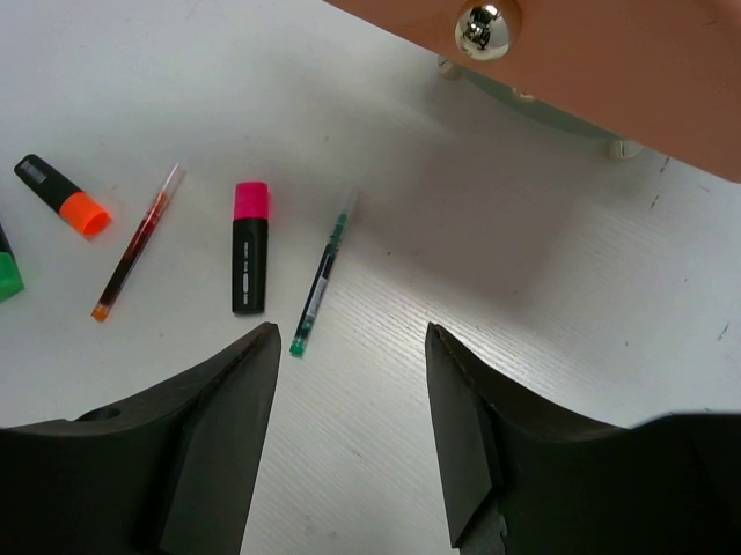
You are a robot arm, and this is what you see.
the green pen near <307, 320> depth (from camera) ... 32.8cm.
the orange cap near <81, 211> width (real) ... 3.8cm.
the orange highlighter near <58, 191> - width ... 2.6cm.
the pink highlighter near <250, 193> est. width ... 2.5cm.
the pink highlighter near <250, 193> length ... 10.6cm.
